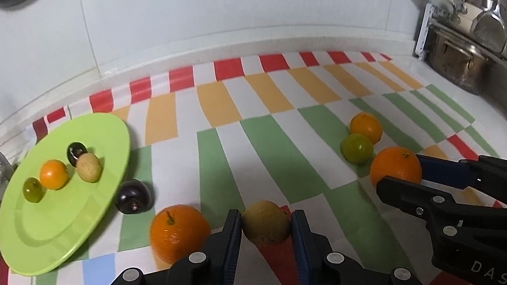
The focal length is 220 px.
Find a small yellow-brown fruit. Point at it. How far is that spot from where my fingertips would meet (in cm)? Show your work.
Where the fingertips would meet: pixel (265, 217), depth: about 13.1 cm
Small yellow-brown fruit: pixel (266, 222), depth: about 11.1 cm
Ahead = object depth - fingertip depth = 11.1 - 13.1 = -2.0 cm
Right of the fingertips: about 0.1 cm
Down from the fingertips: about -0.3 cm
Total distance = sqrt(ahead^2 + right^2 + down^2) = sqrt((-2.0)^2 + 0.1^2 + (-0.3)^2) = 2.0 cm
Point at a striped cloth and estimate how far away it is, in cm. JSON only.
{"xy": [290, 163], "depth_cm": 19.7}
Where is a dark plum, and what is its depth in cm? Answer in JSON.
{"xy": [134, 196], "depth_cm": 14.5}
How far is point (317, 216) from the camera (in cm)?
16.0
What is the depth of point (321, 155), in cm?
20.4
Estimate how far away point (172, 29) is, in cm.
27.1
